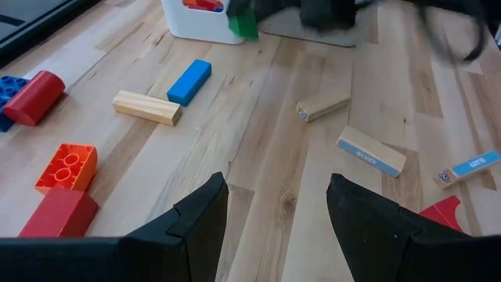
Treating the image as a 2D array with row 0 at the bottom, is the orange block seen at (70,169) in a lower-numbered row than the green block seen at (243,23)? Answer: yes
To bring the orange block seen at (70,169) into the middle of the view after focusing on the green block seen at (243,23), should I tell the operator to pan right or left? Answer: left
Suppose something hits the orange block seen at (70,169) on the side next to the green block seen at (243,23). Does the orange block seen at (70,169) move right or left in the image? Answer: left
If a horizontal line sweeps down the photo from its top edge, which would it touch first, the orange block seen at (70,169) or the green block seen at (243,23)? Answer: the green block
